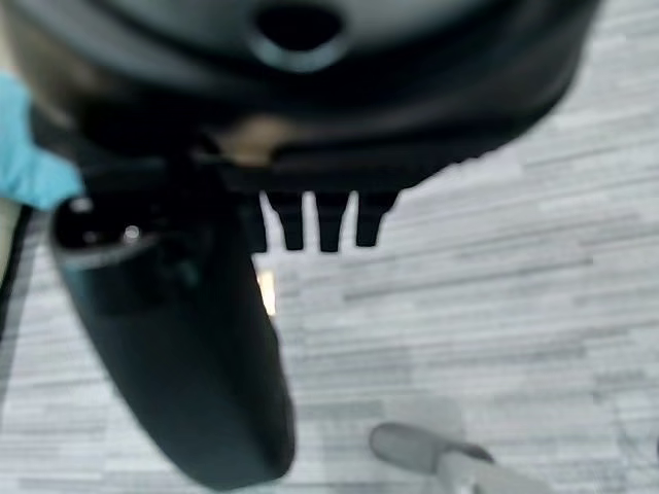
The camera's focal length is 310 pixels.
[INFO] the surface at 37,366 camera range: 85 cm
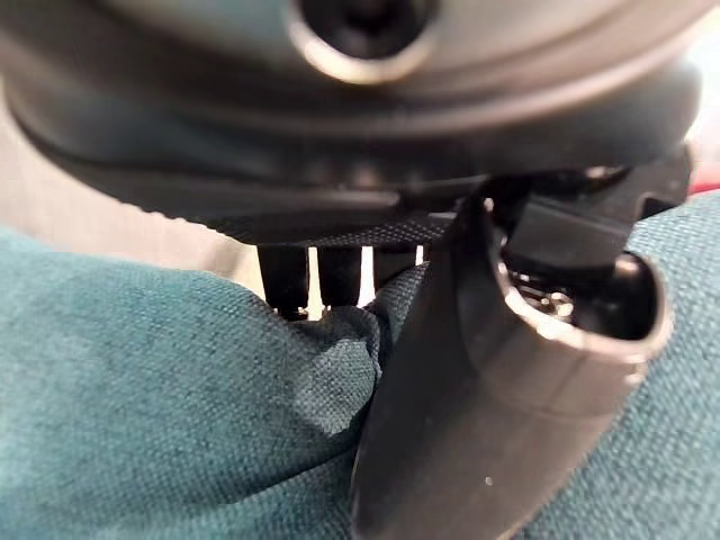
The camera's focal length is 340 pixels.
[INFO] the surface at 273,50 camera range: 4 cm
